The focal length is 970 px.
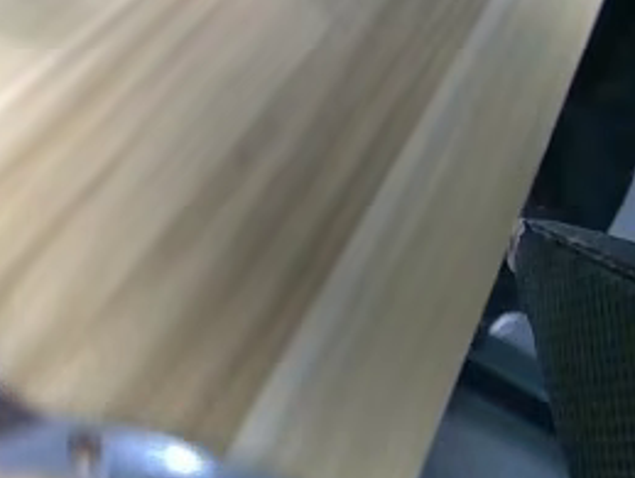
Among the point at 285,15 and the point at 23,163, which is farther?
the point at 285,15

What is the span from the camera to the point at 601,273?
94 mm

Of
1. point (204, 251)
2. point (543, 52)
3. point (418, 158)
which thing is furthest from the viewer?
point (543, 52)

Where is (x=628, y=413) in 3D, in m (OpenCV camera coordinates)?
(0.026, 0.014, 0.088)

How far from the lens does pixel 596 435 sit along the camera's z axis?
0.093 m

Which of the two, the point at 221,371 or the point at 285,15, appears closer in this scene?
the point at 221,371

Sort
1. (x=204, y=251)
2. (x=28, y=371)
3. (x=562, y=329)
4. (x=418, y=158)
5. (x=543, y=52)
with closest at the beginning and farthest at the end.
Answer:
(x=562, y=329) < (x=28, y=371) < (x=204, y=251) < (x=418, y=158) < (x=543, y=52)

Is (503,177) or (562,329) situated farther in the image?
(503,177)

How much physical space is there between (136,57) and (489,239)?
154 millimetres

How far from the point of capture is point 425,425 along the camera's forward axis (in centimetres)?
32.2

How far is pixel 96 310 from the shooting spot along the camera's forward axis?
295 mm

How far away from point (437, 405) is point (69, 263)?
128 mm

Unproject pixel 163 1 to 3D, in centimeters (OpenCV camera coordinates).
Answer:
(-6.6, -10.2, 40.4)

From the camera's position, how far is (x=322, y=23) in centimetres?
43.4

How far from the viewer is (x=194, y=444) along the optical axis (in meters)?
0.281

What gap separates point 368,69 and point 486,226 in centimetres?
8.5

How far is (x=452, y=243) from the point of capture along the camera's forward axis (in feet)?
1.241

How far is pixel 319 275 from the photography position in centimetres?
34.0

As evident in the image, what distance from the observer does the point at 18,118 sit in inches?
13.11

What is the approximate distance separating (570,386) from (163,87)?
29.2 centimetres

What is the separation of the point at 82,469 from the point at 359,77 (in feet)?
0.722

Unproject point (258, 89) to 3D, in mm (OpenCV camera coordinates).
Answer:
(-24, -60, 389)

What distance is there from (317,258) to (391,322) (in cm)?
3.3
